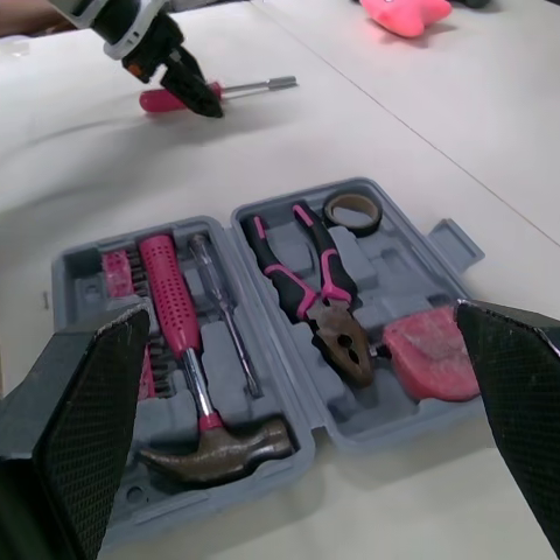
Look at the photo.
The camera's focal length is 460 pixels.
Prompt: If you stood in front of the camera looking at it, would the pink handle be on your right?
(1) yes
(2) no
Response: (1)

Prompt: Sorting the image centre and the pink handle by x descending, which comes first, the object or the centre?
(1) the object
(2) the centre
Response: (2)

Prompt: With pixel x increasing to the right, is the image centre's x minus the grey plastic tool case seen at column 406, row 271's x-coordinate positive or negative?
(1) positive
(2) negative
Response: (2)

Prompt: Pushing the pink grip rightward: does that bring it nearer the image centre?
(1) yes
(2) no
Response: (1)

Prompt: Which of the image's two halves, right or left, should you print if you want the pink grip in the print?
(1) left
(2) right
Response: (1)

